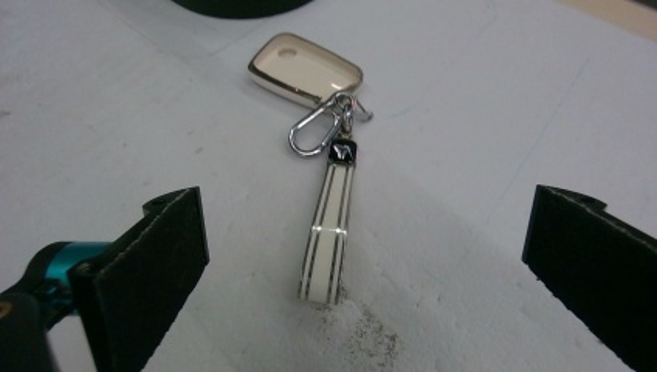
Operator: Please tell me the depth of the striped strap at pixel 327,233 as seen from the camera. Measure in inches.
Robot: 6.2 in
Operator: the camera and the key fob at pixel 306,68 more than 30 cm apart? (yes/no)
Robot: no
